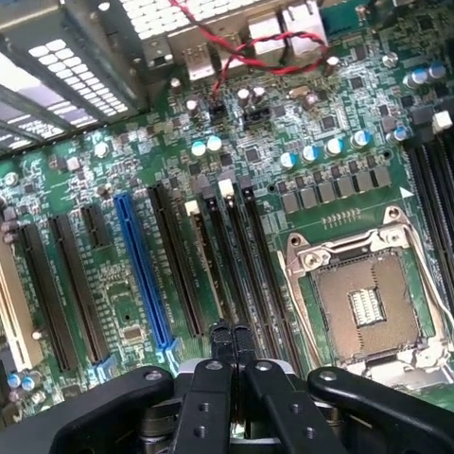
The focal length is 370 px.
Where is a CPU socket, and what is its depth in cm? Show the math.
Pixel: (367, 307)
Edges: (351, 235), (390, 372)
Apparent size = √((390 − 351)² + (372 − 235)²) = 142 px
Actual size ≈ 7.9 cm
Depth = focal length × actual size ÷ apparent size = 370 × 7.9 ÷ 142 = 20.6 cm
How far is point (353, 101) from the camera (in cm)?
20.5
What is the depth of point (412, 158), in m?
0.199
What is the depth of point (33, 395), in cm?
22.6
